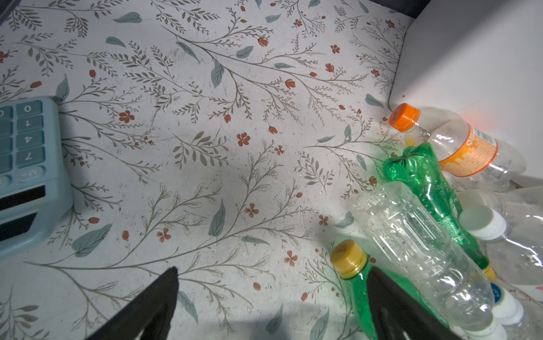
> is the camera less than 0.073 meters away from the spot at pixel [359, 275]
nope
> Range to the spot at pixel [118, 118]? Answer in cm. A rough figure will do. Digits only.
21
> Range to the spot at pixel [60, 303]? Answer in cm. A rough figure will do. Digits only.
16
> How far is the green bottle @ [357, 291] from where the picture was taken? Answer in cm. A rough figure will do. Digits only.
17
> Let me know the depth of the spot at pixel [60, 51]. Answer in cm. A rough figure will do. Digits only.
21
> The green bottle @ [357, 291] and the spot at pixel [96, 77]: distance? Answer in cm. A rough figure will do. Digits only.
34
